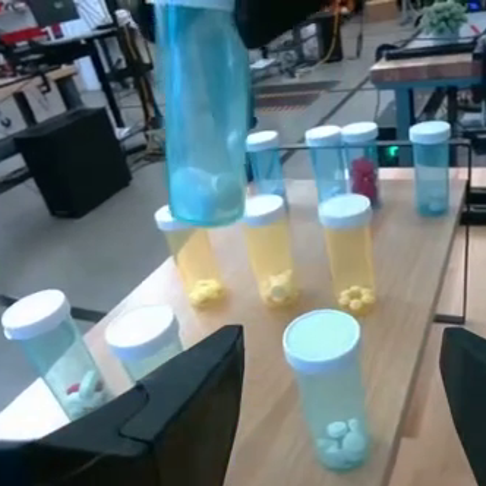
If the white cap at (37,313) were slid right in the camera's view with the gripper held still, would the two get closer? yes
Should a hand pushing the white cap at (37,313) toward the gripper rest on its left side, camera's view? yes
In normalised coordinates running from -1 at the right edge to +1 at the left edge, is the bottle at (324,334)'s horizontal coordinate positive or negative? negative
